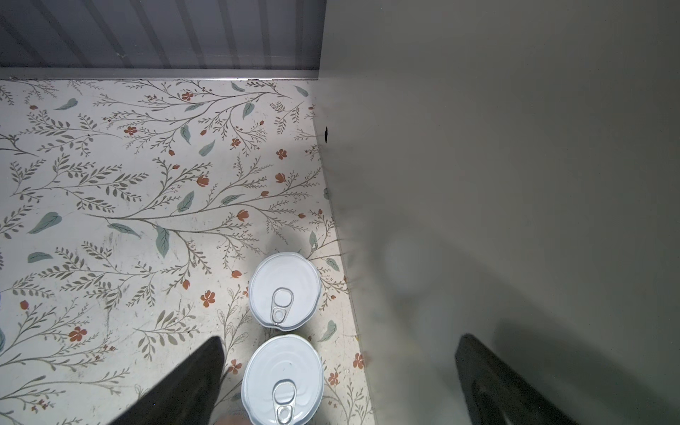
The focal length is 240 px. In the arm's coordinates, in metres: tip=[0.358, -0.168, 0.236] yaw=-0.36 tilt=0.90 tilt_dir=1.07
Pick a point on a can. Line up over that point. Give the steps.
Can: at (282, 387)
Spot straight below the gripper: (308, 335)
Offset right in the picture ≈ -0.025 m
Offset up in the picture ≈ -0.038 m
Picture right, in the arm's axes = (cos(yaw), sin(yaw)) = (cos(-0.36), sin(-0.36)) = (0.936, -0.352)
Picture up, in the arm's axes = (-sin(yaw), cos(yaw)) = (0.352, 0.936)
Move = offset right * picture right + offset up * picture up = -0.025 * (0.936, -0.352) + (-0.038) * (0.352, 0.936) = (-0.037, -0.027) m
Target = tip + move = (0.358, -0.168) + (-0.037, -0.027) = (0.321, -0.195) m
Length of the move = sqrt((-0.037)^2 + (-0.027)^2) = 0.046 m
Lined up before the move (within 0.02 m)? 0.046 >= 0.02, so no
